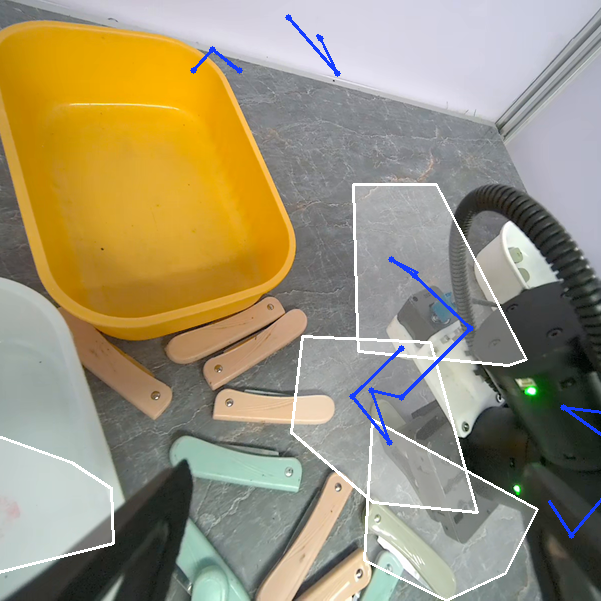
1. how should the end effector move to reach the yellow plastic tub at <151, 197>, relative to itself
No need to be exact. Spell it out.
Left: seven inches, up: one inch, forward: ten inches
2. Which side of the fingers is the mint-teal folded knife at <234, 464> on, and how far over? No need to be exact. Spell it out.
Left: three inches
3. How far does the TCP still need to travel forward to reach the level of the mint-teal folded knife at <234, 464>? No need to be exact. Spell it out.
Four inches
